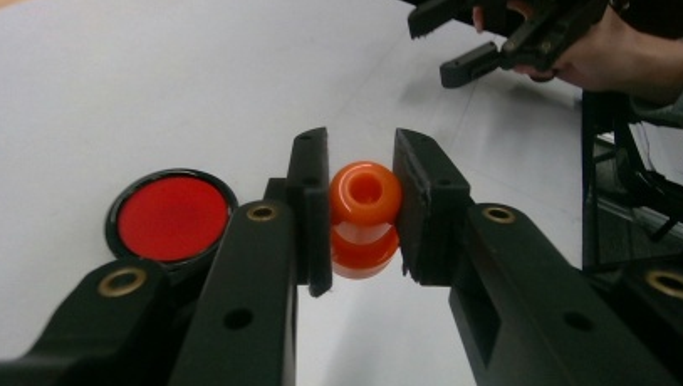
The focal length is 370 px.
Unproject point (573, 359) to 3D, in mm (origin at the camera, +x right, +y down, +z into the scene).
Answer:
(29, 21, 46)

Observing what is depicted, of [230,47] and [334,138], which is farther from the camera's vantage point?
[230,47]

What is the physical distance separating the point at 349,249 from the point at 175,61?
0.269m

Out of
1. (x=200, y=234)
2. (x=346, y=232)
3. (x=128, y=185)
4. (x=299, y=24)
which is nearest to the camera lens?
(x=346, y=232)

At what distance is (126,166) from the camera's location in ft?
0.737

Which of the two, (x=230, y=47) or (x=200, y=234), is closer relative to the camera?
(x=200, y=234)

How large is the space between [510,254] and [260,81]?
277 millimetres

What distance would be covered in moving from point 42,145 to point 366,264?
0.232m

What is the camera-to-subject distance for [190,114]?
0.862 feet

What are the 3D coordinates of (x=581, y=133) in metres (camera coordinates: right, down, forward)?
(0.223, -0.055, 0.340)

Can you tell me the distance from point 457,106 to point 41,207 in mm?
315

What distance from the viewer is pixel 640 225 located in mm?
1233

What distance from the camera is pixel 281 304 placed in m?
0.054

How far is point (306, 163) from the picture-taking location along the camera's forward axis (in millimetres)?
92

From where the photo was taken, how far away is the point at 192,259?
182mm

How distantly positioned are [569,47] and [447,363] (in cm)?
24.3

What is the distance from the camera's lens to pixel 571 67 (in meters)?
0.297

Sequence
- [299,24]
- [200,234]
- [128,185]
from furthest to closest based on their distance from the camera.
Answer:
1. [299,24]
2. [128,185]
3. [200,234]

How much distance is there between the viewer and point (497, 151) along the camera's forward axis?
0.987 feet

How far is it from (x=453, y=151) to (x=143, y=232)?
22.5cm

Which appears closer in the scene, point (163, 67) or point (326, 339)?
point (326, 339)

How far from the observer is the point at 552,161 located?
1.007ft

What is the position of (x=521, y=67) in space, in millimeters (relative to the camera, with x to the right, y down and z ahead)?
(146, -102, 298)
